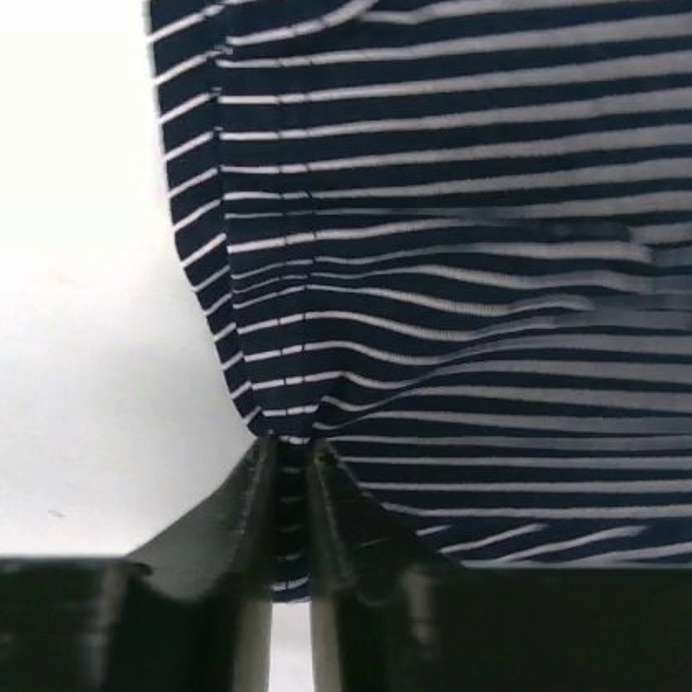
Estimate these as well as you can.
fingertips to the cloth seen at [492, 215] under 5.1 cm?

no

